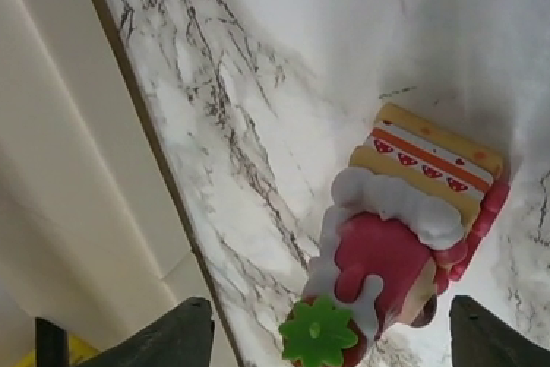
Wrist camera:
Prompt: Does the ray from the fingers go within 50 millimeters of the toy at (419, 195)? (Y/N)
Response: Y.

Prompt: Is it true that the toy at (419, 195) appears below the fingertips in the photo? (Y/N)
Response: N.

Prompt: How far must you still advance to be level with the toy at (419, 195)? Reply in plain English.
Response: Estimated 18 millimeters.

